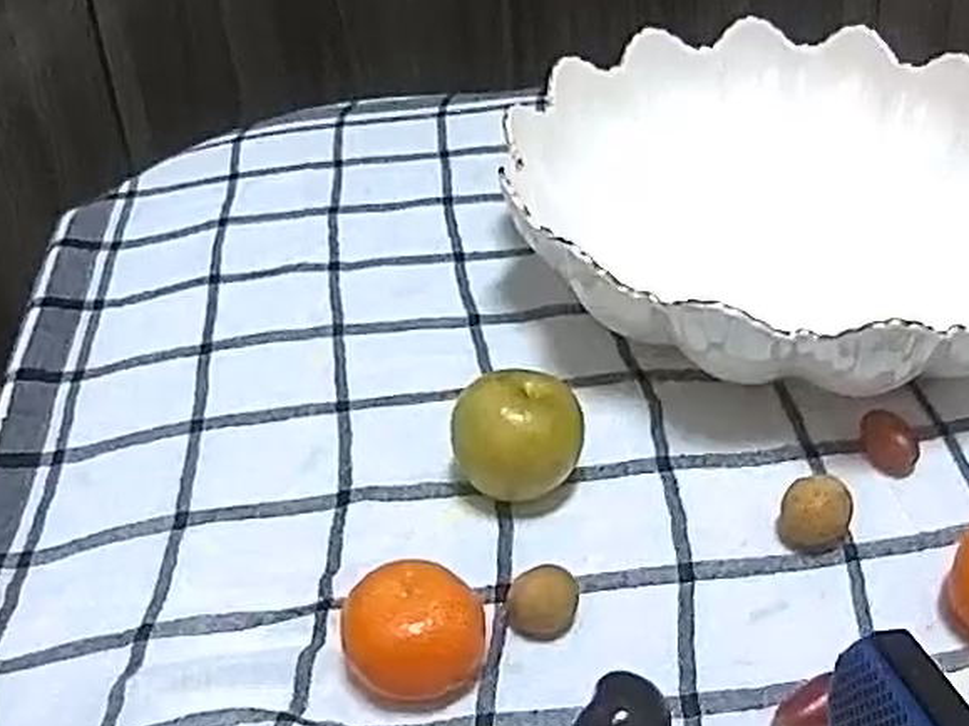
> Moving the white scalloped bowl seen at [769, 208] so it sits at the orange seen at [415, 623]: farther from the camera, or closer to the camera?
closer
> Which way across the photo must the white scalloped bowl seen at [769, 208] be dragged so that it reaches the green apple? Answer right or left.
left
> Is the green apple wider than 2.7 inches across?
nope
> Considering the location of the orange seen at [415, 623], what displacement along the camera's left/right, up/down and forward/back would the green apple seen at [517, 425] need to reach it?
left by 1 inch / down by 2 inches / back by 2 inches
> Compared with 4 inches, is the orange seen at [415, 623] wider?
nope
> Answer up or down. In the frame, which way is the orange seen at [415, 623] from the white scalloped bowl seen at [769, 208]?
down
